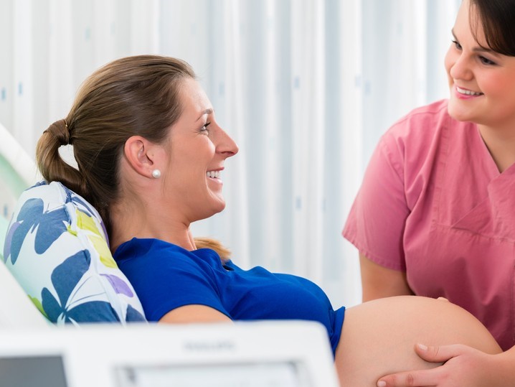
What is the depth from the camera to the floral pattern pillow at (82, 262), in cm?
194.8
